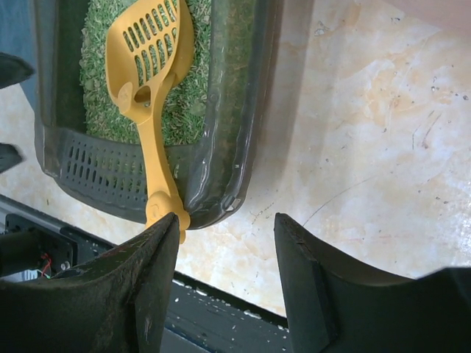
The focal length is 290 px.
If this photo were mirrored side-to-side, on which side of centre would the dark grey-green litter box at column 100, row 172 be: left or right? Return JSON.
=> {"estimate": "right"}
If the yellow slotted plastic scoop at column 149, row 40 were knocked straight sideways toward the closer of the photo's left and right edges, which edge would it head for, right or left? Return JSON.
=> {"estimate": "left"}
